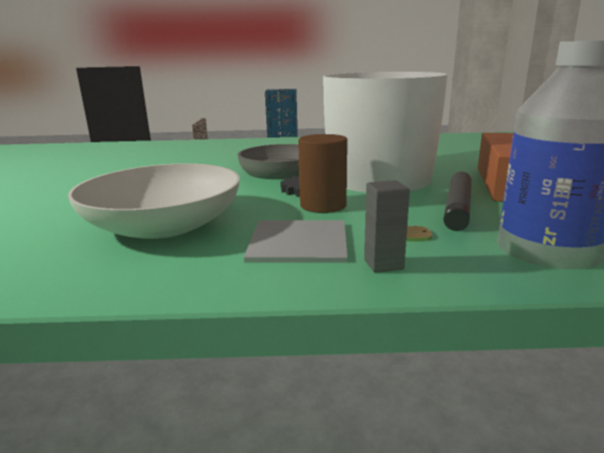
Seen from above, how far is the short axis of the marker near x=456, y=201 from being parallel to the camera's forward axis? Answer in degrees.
70

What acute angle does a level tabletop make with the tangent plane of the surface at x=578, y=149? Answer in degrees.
90

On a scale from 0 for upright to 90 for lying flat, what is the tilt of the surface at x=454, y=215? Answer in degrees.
0

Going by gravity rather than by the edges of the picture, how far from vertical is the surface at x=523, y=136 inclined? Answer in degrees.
1

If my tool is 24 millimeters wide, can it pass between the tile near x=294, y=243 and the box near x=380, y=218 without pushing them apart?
No

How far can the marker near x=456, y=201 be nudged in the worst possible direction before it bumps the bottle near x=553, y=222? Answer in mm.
22

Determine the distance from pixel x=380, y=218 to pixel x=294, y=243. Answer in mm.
73

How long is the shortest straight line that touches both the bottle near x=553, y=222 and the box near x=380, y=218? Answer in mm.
76

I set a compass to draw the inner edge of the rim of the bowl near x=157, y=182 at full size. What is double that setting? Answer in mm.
124

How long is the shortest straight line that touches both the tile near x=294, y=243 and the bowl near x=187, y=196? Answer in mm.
26

